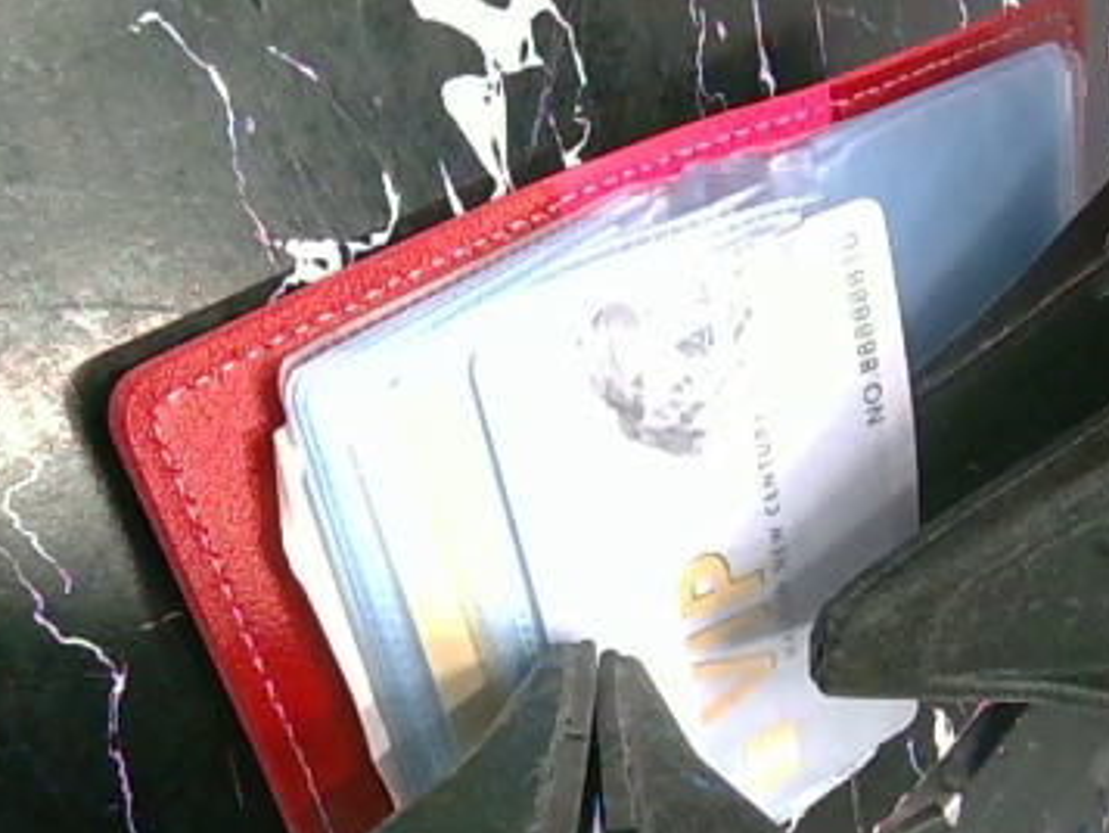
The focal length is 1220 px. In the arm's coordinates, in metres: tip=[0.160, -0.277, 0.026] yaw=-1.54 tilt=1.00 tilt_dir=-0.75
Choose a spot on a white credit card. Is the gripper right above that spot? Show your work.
White credit card: pixel (725, 486)
Spot straight below the gripper: (515, 652)
Offset right in the picture ≈ 0.014 m
Offset up in the picture ≈ 0.023 m
Picture right, in the arm's axes = (cos(yaw), sin(yaw)) = (cos(-1.54), sin(-1.54)) = (0.031, -1.000)
Picture up, in the arm's axes = (-sin(yaw), cos(yaw)) = (1.000, 0.031)
Move = offset right × picture right + offset up × picture up = 0.014 × (0.031, -1.000) + 0.023 × (1.000, 0.031) = (0.023, -0.013) m
Target = tip + move = (0.160, -0.277) + (0.023, -0.013) = (0.183, -0.290) m
Distance to move = √(0.023² + (-0.013)²) = 0.026 m
Lined up (within 0.02 m)? 0.026 ≥ 0.02, so no
